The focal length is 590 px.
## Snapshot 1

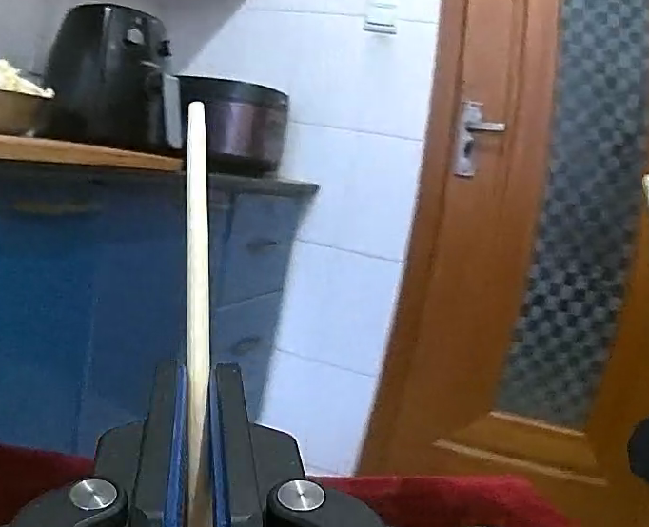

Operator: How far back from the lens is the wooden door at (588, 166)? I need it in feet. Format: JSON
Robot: {"value_ft": 4.2}
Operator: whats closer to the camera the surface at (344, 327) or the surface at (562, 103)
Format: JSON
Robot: {"value": "surface at (562, 103)"}
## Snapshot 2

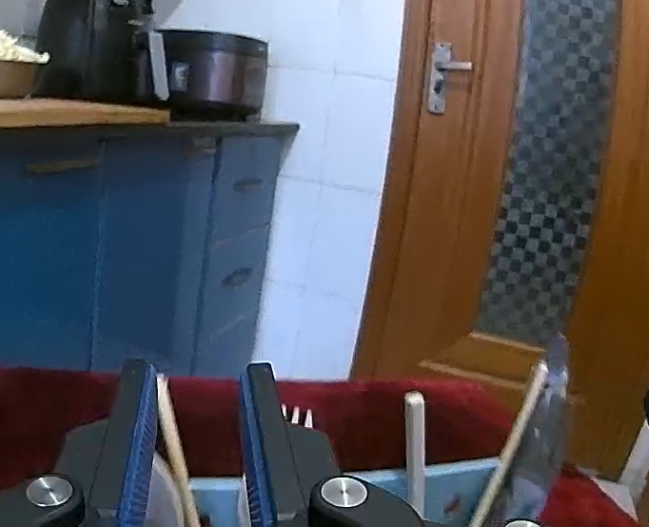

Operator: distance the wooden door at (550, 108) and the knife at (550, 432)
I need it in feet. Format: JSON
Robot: {"value_ft": 4.2}
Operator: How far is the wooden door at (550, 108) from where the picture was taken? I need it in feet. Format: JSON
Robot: {"value_ft": 4.5}
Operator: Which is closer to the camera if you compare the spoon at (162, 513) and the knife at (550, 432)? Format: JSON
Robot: {"value": "spoon"}
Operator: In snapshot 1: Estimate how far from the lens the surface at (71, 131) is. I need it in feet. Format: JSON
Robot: {"value_ft": 3.2}
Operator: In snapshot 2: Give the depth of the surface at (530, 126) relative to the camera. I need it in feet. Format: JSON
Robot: {"value_ft": 4.6}
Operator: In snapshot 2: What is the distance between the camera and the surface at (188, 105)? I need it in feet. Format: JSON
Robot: {"value_ft": 4.4}
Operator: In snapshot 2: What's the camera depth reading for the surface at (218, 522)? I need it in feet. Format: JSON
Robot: {"value_ft": 0.7}
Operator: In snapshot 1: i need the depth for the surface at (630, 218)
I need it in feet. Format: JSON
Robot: {"value_ft": 4.2}
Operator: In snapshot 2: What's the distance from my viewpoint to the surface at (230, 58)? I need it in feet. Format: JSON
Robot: {"value_ft": 4.3}
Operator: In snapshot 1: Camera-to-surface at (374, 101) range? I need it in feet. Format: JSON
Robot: {"value_ft": 4.7}
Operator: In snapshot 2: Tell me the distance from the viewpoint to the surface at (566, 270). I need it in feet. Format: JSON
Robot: {"value_ft": 4.8}
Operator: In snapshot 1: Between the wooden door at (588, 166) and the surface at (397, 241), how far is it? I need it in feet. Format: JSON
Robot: {"value_ft": 1.7}
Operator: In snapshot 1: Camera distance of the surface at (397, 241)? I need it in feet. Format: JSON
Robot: {"value_ft": 4.7}
